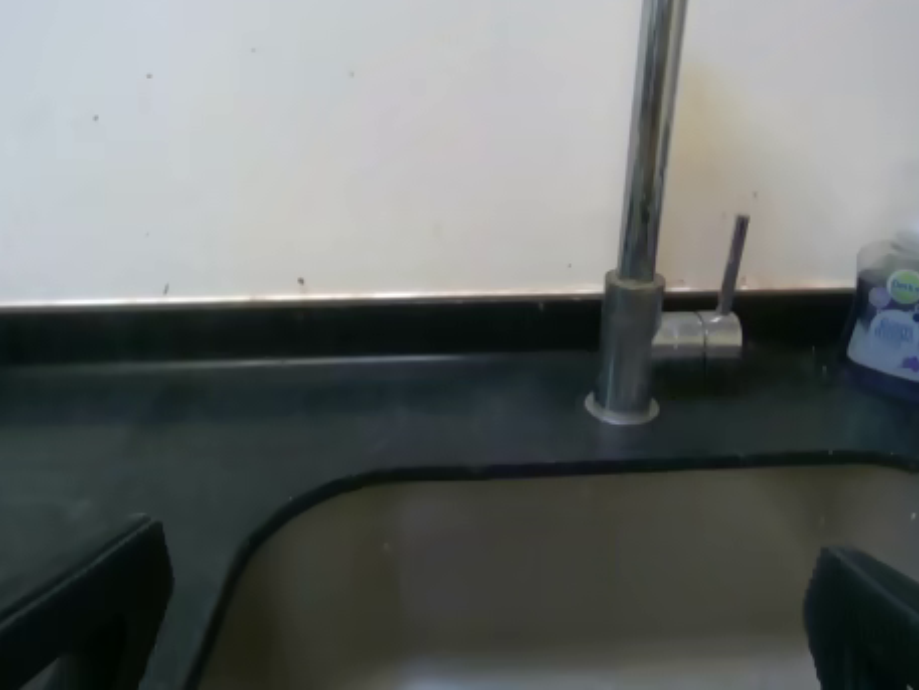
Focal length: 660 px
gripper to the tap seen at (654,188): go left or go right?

right

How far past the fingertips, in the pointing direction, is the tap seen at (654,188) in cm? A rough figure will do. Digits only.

32

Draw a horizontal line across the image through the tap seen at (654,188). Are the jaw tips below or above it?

below

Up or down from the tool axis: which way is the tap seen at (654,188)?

down

